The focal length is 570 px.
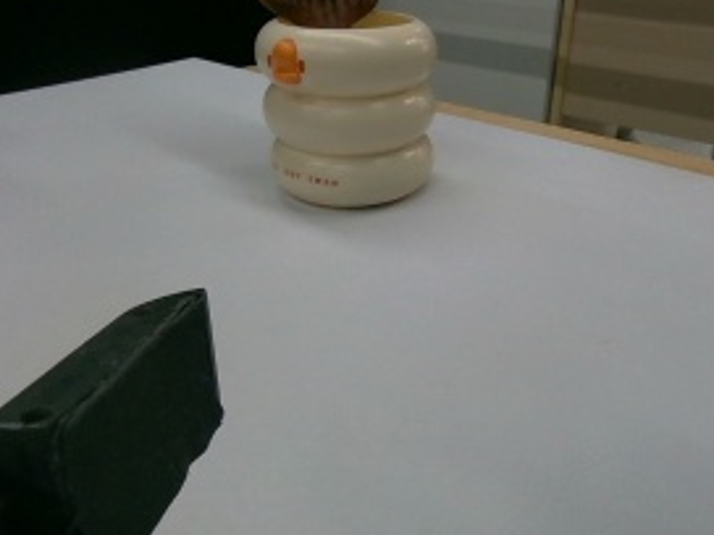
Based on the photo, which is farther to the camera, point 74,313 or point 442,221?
point 442,221

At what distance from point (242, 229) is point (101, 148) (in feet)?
0.61

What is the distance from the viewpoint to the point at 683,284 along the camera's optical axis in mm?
259

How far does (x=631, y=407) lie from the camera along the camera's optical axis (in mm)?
196

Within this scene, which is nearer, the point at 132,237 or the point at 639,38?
the point at 132,237

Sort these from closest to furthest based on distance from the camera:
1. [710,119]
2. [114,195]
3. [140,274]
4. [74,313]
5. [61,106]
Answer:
[74,313] → [140,274] → [114,195] → [61,106] → [710,119]

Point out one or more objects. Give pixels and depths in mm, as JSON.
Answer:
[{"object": "cup", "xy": [350, 106], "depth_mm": 311}]

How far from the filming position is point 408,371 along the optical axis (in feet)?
0.72

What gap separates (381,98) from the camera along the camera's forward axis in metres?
0.31

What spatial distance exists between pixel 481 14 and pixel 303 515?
1576mm

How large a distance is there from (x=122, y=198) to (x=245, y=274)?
130mm

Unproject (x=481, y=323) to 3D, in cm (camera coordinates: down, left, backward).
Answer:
(2.5, -5.5, -24.4)

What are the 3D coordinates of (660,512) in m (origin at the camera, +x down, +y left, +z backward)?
(0.074, -0.091, -0.160)

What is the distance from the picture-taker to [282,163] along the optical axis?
1.135 feet

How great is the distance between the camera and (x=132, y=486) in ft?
0.23

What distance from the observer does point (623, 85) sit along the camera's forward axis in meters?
1.36

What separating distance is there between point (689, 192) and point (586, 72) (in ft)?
4.00

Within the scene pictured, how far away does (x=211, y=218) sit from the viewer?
13.40 inches
